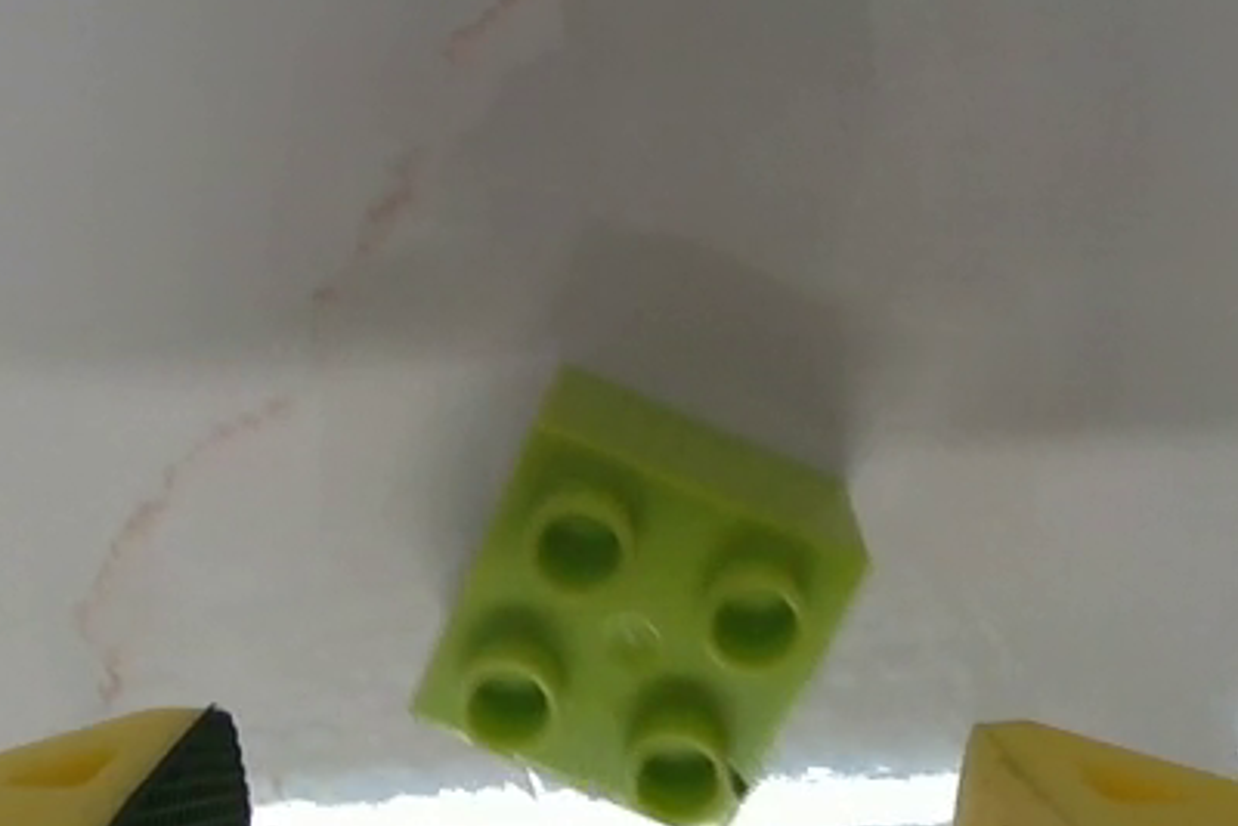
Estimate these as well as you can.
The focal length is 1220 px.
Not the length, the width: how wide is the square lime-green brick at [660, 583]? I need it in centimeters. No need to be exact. About 3 centimeters.
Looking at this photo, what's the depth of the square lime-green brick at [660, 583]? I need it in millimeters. Roughly 104 millimeters from the viewpoint.
